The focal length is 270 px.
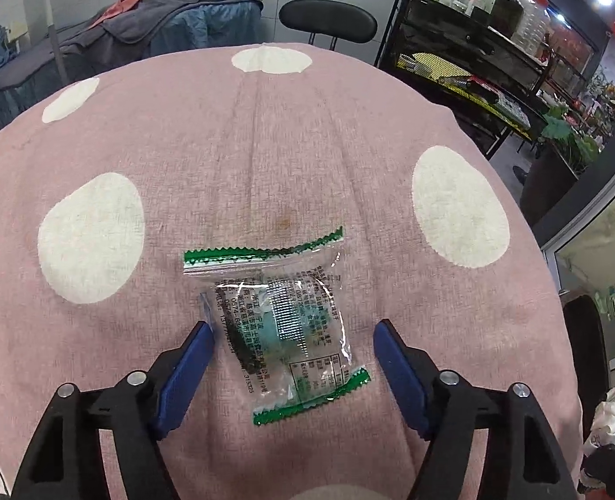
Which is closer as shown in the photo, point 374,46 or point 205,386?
point 205,386

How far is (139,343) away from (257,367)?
0.162 ft

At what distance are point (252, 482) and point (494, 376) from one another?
117 millimetres

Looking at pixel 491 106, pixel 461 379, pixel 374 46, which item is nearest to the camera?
pixel 461 379

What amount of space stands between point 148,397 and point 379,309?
92mm

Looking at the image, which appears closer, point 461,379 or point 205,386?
point 461,379

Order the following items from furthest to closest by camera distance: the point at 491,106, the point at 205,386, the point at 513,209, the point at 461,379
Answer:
the point at 491,106 > the point at 513,209 > the point at 205,386 > the point at 461,379

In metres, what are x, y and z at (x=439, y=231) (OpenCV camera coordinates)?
(0.063, -0.009, 0.118)

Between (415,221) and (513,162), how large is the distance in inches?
112.01

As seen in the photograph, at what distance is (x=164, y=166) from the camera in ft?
0.397

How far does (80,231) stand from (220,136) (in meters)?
0.089

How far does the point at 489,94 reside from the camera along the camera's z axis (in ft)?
1.125

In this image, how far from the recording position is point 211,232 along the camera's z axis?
0.365ft

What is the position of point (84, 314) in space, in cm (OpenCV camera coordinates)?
(-9.6, 2.8, 8.6)

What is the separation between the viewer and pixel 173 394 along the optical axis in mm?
69

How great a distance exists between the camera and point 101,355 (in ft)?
0.269

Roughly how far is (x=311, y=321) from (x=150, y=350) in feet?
0.216

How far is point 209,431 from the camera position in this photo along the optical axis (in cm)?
8.5

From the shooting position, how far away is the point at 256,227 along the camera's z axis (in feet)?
0.374

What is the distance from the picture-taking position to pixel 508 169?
1.862 meters

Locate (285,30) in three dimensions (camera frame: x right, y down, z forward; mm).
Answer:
(-75, -870, 815)

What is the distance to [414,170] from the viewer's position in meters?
0.128

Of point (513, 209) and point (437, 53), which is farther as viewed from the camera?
point (437, 53)
